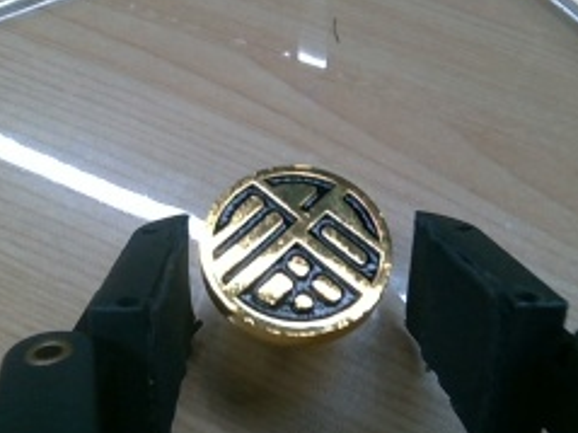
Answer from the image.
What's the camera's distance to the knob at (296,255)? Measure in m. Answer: 0.088m
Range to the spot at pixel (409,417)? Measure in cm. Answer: 10.5cm
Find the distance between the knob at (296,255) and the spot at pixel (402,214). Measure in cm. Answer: 4.9cm
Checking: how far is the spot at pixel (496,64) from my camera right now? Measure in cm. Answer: 15.6cm
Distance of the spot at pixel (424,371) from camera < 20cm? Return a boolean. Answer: true
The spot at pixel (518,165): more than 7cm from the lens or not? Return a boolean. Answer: true
